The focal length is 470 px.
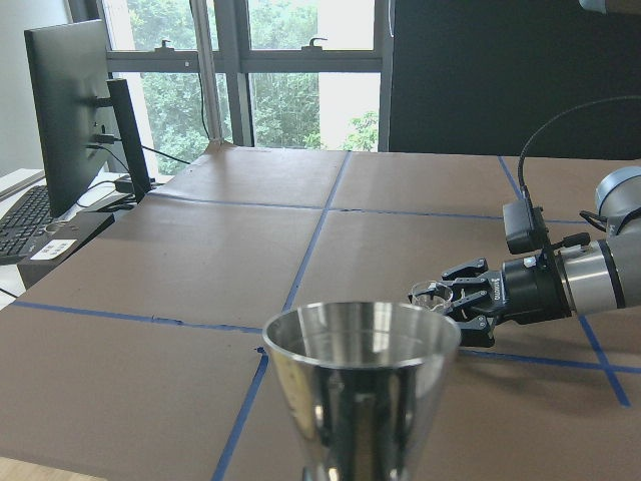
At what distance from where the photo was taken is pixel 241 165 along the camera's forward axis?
1.20m

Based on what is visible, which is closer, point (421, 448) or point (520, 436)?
point (421, 448)

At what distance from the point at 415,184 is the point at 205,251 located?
50.8 centimetres

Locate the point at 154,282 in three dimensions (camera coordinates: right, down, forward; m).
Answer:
(-0.257, 0.060, 0.721)

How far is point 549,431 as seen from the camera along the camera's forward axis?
46.4cm

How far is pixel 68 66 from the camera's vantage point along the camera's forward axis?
2.838 ft

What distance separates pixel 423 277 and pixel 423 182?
40.9 cm

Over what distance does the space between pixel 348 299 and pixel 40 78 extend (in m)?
0.61

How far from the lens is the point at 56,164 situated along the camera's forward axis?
829 millimetres

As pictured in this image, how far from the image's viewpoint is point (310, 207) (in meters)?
0.96

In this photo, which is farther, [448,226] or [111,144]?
[111,144]

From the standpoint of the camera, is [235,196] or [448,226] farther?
[235,196]

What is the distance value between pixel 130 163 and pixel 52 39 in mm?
330

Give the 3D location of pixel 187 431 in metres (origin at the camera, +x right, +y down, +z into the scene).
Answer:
(-0.135, 0.191, 0.473)

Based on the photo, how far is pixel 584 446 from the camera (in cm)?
44.8

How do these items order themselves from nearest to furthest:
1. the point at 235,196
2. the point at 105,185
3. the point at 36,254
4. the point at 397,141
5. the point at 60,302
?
the point at 60,302 → the point at 36,254 → the point at 235,196 → the point at 105,185 → the point at 397,141

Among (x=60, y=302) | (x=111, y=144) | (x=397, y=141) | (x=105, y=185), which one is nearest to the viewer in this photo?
(x=60, y=302)

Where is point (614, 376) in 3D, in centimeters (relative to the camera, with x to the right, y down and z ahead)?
(33.3, 15.1, 52.7)

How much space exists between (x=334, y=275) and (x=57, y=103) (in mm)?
573

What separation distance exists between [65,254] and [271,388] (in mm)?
567

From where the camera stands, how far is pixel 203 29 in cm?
118.1

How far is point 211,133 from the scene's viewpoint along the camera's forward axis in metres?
1.31

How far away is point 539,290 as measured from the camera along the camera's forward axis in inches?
19.01
